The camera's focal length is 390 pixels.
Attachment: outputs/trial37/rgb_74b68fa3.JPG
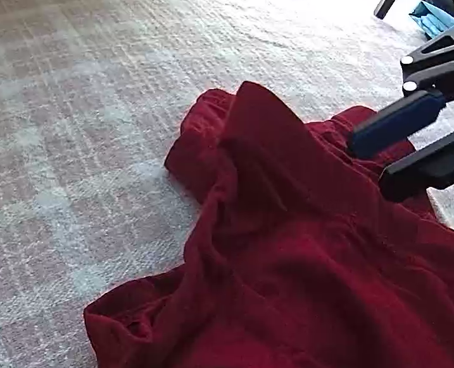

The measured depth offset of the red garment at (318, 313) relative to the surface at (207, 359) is twenty-nine millimetres.
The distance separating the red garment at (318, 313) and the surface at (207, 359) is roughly fifty-four millimetres.
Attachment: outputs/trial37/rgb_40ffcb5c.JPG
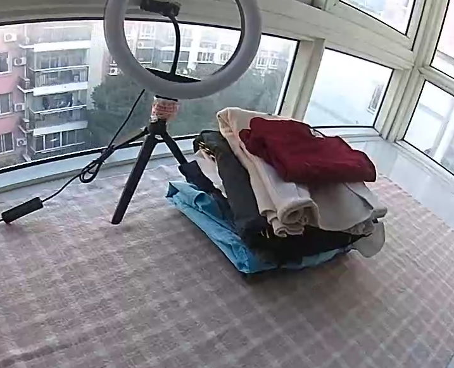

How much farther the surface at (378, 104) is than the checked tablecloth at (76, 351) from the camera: one thousand one hundred sixty-eight millimetres.
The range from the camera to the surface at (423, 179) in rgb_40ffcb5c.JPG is one thousand three hundred forty-one millimetres.
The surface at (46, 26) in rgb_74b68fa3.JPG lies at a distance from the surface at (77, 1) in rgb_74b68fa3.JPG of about forty-three millimetres.
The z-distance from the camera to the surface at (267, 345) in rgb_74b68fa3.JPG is one hundred thirty-nine millimetres.
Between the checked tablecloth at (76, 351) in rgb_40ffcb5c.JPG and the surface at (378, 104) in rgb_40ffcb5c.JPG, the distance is one thousand five hundred twenty-five millimetres.
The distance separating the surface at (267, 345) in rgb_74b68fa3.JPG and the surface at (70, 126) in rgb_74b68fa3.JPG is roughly one hundred thirty-four millimetres.
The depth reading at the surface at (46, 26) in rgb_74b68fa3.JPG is two hundred twenty-three millimetres.
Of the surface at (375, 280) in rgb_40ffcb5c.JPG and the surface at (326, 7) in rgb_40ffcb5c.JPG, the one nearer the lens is the surface at (375, 280) in rgb_40ffcb5c.JPG.
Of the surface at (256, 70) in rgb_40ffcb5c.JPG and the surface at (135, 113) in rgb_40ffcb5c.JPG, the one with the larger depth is the surface at (256, 70) in rgb_40ffcb5c.JPG.
